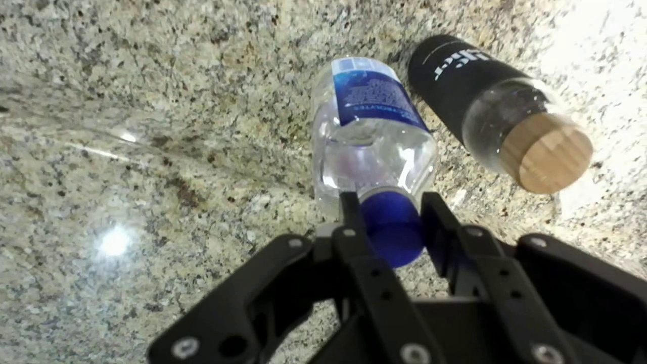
Prompt: How far do you reckon the dark flask at (455, 71) is from point (211, 113)? In centimeters, please. Answer in a sentence.
Response: The Euclidean distance from the dark flask at (455, 71) to point (211, 113) measures 27.3 centimetres.

Prompt: the dark flask at (455, 71) vs point (568, 90), which is further away
Answer in a sentence.
Response: Looking at the dark flask at (455, 71) and point (568, 90), the one further back is point (568, 90).

Prompt: At what distance from the camera does point (211, 113) appear? In centimeters, please. Answer in a sentence.
Response: Point (211, 113) has a depth from the camera of 43.5 centimetres.

Prompt: What's the camera's distance to point (487, 147)? In centimeters, please. Answer in a sentence.
Response: From where the picture was taken, point (487, 147) is about 26.6 centimetres away.

Prompt: Checking: how far is point (29, 264) from my camera right now? In centimeters, please. Answer in a sentence.
Response: The camera is separated from point (29, 264) by 38.6 centimetres.

Prompt: Camera distance of point (492, 297)? In centimeters, please. Answer in a sentence.
Response: Point (492, 297) sits 8.9 centimetres from the camera.

Prompt: Tell me the distance from the viewpoint to point (498, 65). In centimeters, please. Answer in a sentence.
Response: Point (498, 65) appears at a camera distance of 29.8 centimetres.

Prompt: Distance of point (492, 297) relative to point (568, 90)? In centimeters, please. Answer in a sentence.
Response: The 3D distance between point (568, 90) and point (492, 297) comes to 47.0 centimetres.

